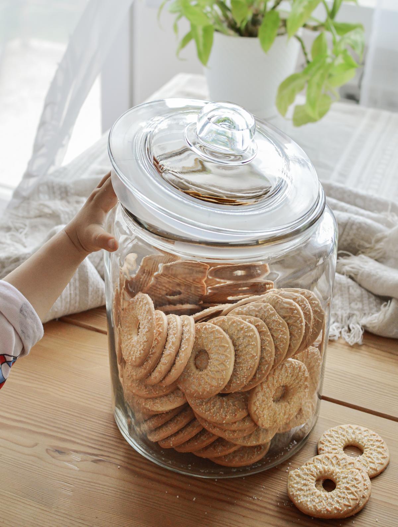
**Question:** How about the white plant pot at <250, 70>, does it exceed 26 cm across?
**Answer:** No

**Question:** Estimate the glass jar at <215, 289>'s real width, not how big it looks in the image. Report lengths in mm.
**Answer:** 194 mm

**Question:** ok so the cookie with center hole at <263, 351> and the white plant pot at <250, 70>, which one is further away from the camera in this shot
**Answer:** The white plant pot

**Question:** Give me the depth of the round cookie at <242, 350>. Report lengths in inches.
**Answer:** 28.2 in

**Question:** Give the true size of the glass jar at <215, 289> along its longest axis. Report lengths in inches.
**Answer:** 12.8 in

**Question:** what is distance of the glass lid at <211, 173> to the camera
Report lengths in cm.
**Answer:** 68.7 cm

